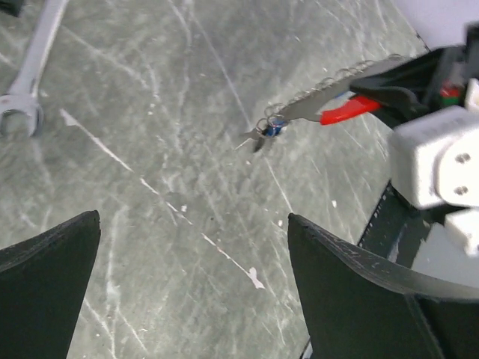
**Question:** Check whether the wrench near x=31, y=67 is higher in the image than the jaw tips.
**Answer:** yes

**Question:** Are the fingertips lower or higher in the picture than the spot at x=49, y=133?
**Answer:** lower

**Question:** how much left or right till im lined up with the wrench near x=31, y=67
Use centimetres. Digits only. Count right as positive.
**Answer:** -18.1

